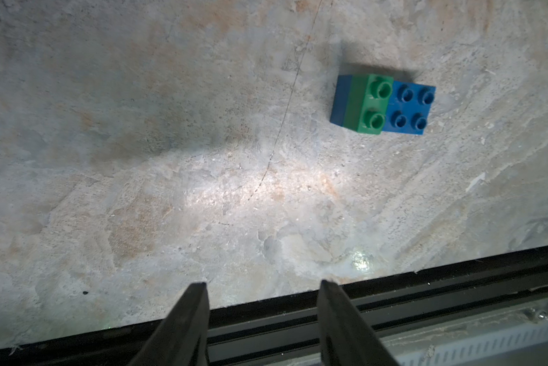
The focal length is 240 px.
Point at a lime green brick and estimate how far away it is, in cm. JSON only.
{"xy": [371, 88], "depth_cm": 13.4}
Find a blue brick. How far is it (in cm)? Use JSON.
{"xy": [411, 99], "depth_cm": 15.4}
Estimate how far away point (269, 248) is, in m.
0.20
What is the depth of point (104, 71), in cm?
14.1
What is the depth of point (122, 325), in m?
0.20
